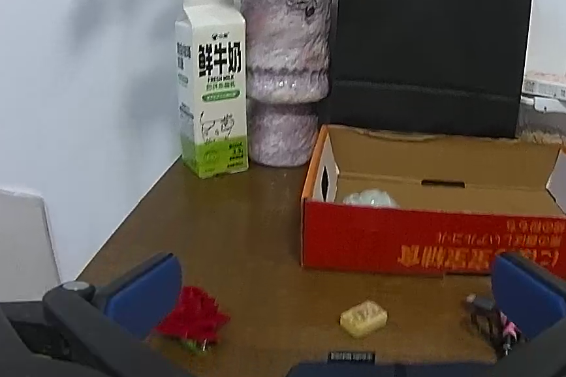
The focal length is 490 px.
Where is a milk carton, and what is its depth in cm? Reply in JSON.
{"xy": [212, 87], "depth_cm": 58.1}
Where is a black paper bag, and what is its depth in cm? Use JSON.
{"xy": [431, 41], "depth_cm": 60.7}
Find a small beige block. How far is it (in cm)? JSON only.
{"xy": [363, 318], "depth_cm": 35.1}
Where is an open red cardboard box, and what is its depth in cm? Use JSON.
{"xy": [443, 235], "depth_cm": 40.8}
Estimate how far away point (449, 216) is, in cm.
40.1
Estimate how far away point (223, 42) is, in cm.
57.5
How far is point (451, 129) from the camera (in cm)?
63.3
